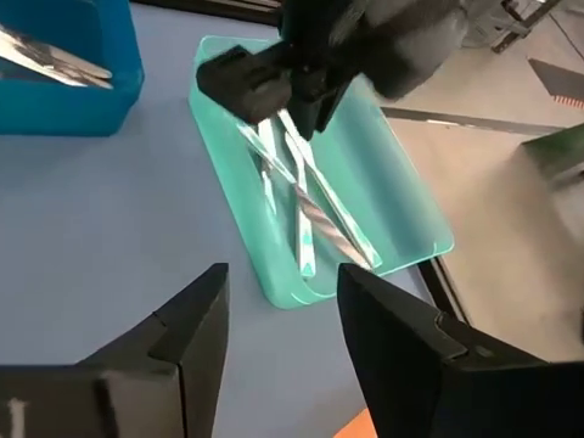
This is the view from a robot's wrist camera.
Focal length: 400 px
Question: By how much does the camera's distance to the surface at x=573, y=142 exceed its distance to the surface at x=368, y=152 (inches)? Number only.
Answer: 84.4

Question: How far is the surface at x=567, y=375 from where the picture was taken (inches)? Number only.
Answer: 1.8

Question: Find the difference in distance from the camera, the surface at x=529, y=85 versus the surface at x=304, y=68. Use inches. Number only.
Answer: 115.6

